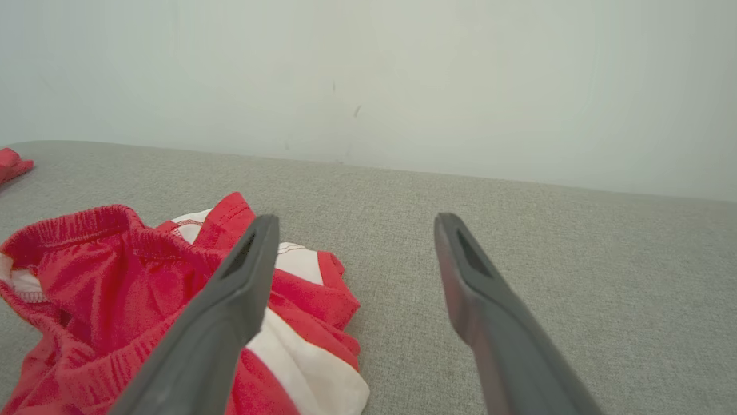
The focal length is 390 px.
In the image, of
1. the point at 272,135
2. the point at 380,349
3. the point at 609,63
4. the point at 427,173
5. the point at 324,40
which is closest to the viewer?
the point at 380,349

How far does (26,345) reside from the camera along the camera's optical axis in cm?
21.8

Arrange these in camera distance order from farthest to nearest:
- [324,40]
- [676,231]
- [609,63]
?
1. [324,40]
2. [609,63]
3. [676,231]

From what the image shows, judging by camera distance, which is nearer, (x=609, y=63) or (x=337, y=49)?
(x=609, y=63)

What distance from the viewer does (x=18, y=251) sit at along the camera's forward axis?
0.211 m

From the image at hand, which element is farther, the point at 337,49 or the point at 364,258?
the point at 337,49

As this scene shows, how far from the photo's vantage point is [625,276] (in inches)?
10.12

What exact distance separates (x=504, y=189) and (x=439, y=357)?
0.199 m

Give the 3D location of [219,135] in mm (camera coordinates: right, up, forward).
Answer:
(-235, 113, 611)

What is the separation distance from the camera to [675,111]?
441 millimetres

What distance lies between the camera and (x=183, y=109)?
60.0 centimetres

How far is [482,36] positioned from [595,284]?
0.317 meters

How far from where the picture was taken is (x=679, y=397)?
7.50 inches

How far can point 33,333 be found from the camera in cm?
22.5

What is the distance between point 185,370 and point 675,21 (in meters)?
0.533

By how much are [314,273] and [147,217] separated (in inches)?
6.81

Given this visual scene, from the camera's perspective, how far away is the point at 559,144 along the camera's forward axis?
1.618 ft

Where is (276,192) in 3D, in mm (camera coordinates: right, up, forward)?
(-82, 14, 348)

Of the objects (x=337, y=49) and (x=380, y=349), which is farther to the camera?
(x=337, y=49)

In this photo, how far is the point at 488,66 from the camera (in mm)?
464

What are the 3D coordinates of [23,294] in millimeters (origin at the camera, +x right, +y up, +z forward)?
(-184, -47, 206)

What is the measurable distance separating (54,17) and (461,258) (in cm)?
75.2

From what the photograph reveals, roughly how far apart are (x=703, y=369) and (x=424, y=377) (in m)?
0.145
